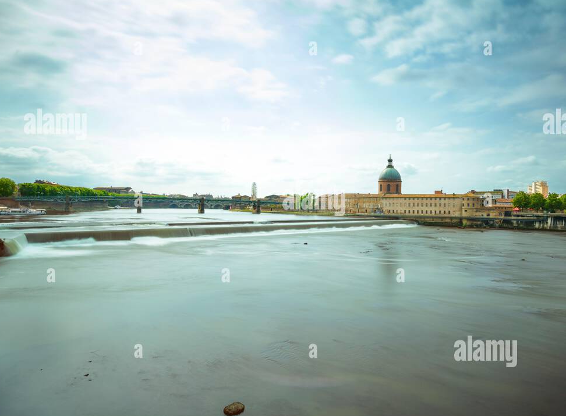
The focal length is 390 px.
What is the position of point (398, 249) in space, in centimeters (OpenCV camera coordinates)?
(975, 357, 3198)

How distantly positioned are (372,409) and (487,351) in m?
3.61

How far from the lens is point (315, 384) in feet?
19.6

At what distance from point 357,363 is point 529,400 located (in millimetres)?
2755

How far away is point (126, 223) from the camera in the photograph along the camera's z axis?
188ft

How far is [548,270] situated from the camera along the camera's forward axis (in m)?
20.0

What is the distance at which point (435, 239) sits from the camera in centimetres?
4659

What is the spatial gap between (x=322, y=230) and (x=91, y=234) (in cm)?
3218

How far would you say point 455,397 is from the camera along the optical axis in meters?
5.41

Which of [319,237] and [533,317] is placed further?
[319,237]

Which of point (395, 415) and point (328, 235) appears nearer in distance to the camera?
point (395, 415)

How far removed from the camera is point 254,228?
48588mm

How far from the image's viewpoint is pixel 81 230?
1383 inches

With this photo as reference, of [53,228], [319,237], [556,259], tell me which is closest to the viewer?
[556,259]

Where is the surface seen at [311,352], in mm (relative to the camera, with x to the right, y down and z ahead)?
(582, 2866, 7535)

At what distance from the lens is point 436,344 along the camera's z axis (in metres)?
7.90

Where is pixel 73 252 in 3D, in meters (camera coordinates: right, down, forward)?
(-12.86, 2.84, 25.08)

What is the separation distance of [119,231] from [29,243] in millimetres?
7340

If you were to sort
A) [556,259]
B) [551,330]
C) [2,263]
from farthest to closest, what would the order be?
[556,259]
[2,263]
[551,330]

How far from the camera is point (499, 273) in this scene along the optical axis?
61.2 feet

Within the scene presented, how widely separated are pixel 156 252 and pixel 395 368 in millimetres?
22221

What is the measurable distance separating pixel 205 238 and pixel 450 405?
3519cm
